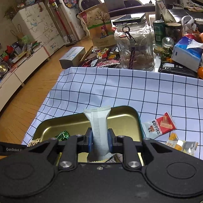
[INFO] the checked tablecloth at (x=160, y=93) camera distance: 0.296 meters
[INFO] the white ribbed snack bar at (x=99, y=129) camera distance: 0.128 meters
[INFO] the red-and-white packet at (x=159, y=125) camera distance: 0.238 meters
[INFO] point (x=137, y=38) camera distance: 0.280 meters
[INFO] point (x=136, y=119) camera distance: 0.275 meters
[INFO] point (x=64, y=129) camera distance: 0.330 meters
